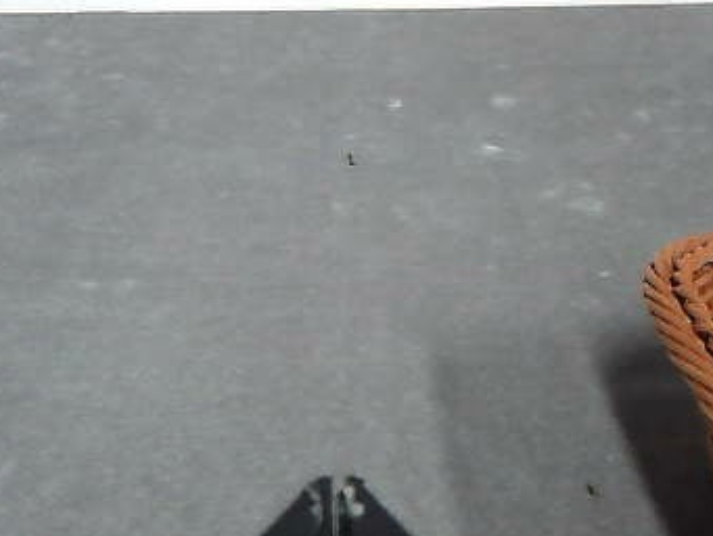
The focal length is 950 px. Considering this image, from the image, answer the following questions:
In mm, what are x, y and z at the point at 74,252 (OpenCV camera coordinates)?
(-127, -7, 425)

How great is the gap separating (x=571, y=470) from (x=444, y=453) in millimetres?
41

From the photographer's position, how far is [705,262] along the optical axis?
0.30 m

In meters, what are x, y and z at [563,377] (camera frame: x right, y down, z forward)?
(0.076, 0.040, 0.349)

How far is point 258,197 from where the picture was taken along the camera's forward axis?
473mm

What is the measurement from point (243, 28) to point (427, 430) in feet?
1.51

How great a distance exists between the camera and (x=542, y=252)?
1.401 feet

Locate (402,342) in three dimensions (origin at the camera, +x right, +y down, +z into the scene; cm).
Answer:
(1.8, 2.9, 36.7)

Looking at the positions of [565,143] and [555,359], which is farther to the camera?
[565,143]

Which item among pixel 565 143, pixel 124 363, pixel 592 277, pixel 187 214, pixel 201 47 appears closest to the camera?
pixel 124 363

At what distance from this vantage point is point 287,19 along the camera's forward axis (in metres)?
0.72

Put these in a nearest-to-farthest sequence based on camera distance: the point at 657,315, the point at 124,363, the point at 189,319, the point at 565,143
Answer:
the point at 657,315 < the point at 124,363 < the point at 189,319 < the point at 565,143

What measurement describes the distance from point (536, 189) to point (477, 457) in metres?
0.20

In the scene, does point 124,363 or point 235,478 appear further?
point 124,363

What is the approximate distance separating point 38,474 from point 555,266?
0.757ft

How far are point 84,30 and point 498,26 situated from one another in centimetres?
30.3

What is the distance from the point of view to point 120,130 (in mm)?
544

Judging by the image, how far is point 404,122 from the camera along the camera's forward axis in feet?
1.83

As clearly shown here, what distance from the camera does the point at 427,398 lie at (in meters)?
0.34

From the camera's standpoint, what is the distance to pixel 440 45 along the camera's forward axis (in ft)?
2.21

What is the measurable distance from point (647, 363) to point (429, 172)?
0.590 feet

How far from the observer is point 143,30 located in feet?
2.30

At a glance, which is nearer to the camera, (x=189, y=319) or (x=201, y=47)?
(x=189, y=319)
